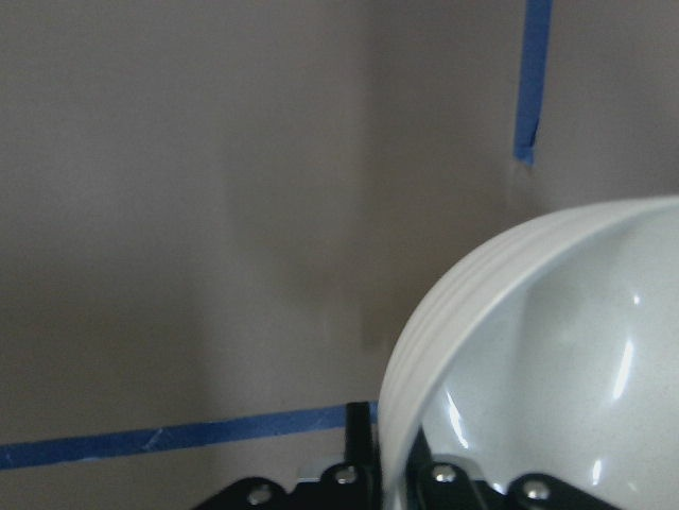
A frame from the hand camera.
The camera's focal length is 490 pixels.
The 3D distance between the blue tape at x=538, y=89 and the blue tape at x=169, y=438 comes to 0.184 m.
